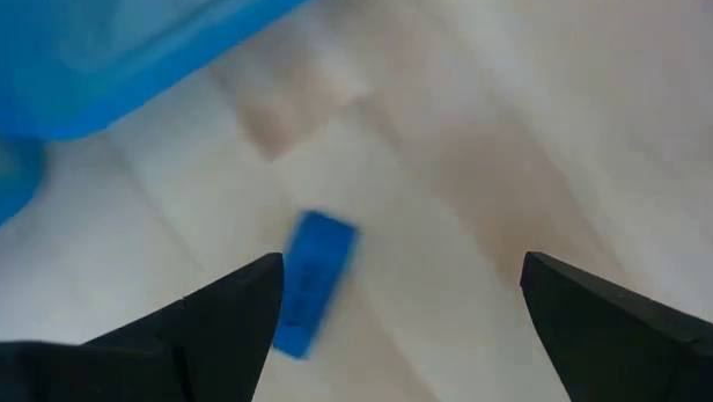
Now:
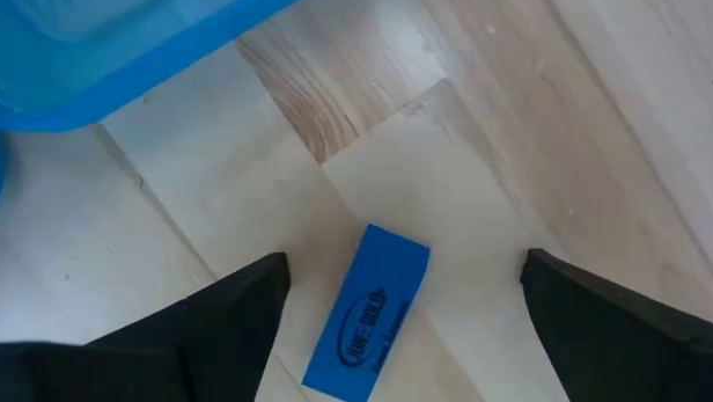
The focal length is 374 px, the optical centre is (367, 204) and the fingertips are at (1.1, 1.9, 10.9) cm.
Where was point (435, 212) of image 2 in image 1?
[360, 200]
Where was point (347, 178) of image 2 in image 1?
[291, 174]
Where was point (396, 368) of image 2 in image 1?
[331, 328]
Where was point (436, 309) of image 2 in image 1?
[365, 281]
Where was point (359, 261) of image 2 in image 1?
[302, 237]
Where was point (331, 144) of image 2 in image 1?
[279, 147]
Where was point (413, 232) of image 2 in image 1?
[343, 216]
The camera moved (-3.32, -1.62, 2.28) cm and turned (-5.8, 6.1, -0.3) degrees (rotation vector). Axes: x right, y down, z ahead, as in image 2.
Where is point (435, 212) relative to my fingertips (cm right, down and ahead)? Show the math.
In image 1: (360, 200)
Lens distortion: small
Corrected for the turn = (360, 200) rotated by (5.8, -6.1, 0.3) degrees = (320, 162)
Parallax in x = 320 − 435 = -115 px
Pixels from centre = 320 − 367 = -47 px
Depth = (focal length × move right − pixels from centre × move ahead) / parallax = (374 × (-3.32) − (-47) × 2.28) / (-115) = (-1241.68 − (-107.16)) / (-115) = -1134.52 / (-115) = 9.9 cm
Right of the camera = (x − centre x) × depth / focal length = (435 − 367) × 9.9 / 374 = 1.8 cm
Down from the camera = (y − centre y) × depth / focal length = (212 − 204) × 9.9 / 374 = 0.2 cm
From the fingertips = (right, down, depth) − fingertips = (1.8, 0.2, 9.9) − (1.1, 1.9, 10.9) = (0.7, -1.7, -1.0) cm
Between the fingers? no
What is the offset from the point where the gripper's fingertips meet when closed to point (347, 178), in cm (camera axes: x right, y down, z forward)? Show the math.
In image 1: (291, 174)
Lens distortion: small
Corrected for the turn = (291, 174) rotated by (5.8, -6.1, 0.3) degrees = (247, 133)
Parallax in x = 247 − 347 = -100 px
Pixels from centre = 247 − 367 = -120 px
Depth = (focal length × move right − pixels from centre × move ahead) / parallax = (374 × (-3.32) − (-120) × 2.28) / (-100) = (-1241.68 − (-273.6)) / (-100) = -968.08 / (-100) = 9.7 cm
Right of the camera = (x − centre x) × depth / focal length = (347 − 367) × 9.7 / 374 = -0.5 cm
Down from the camera = (y − centre y) × depth / focal length = (178 − 204) × 9.7 / 374 = -0.7 cm
From the fingertips = (right, down, depth) − fingertips = (-0.5, -0.7, 9.7) − (1.1, 1.9, 10.9) = (-1.6, -2.6, -1.2) cm
Between the fingers? no
